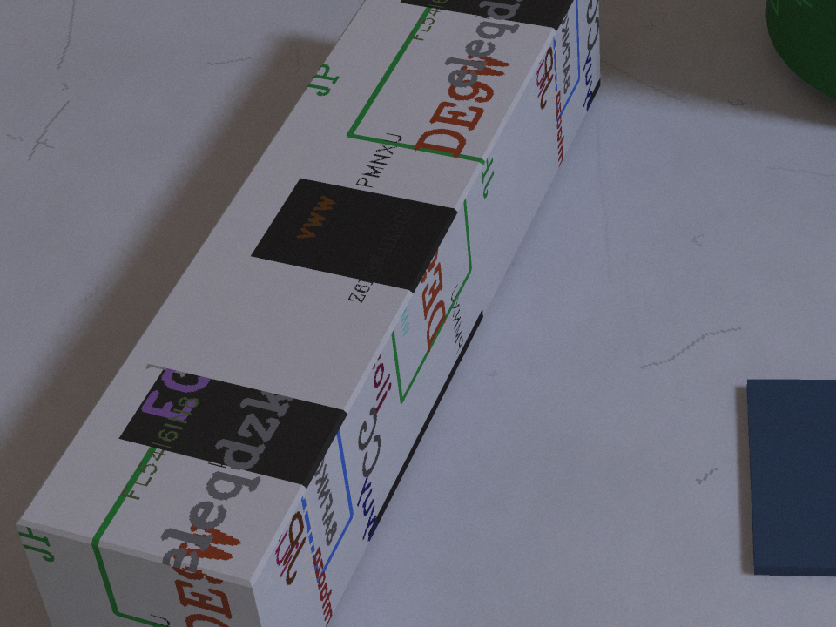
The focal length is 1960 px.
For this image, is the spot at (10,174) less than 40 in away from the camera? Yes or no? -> Yes
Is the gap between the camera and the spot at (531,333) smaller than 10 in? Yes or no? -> No
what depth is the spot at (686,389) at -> 16.1 in
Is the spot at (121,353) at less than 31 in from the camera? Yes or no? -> Yes
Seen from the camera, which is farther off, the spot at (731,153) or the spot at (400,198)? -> The spot at (731,153)
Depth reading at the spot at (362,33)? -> 17.4 in
